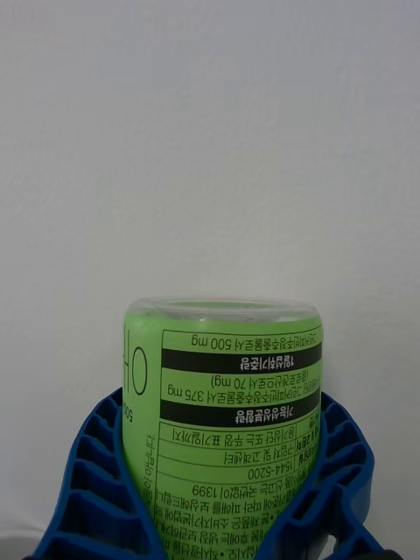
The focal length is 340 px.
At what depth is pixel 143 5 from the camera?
0.607ft

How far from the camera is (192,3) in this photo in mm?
175

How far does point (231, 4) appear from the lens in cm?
16.9

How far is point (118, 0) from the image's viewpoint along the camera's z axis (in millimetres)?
190

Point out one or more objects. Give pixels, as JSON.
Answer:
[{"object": "plastic bottle", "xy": [231, 421]}]

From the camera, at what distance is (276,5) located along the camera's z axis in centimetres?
16.2

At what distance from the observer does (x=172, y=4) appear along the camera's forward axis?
0.179m
